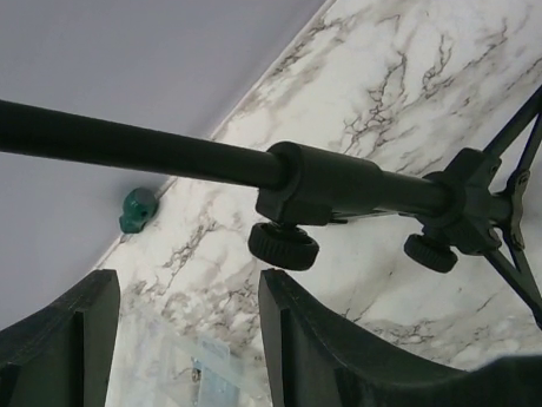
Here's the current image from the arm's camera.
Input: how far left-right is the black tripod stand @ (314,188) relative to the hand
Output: right 1.4 inches
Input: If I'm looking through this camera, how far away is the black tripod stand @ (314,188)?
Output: 5.2 inches
